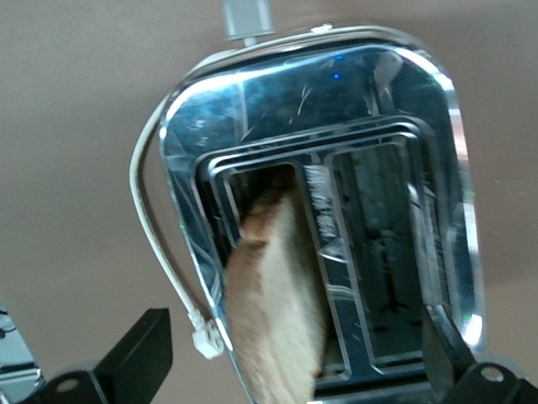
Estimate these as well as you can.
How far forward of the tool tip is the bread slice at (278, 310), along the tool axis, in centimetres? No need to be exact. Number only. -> 3
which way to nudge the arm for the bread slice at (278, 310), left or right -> left
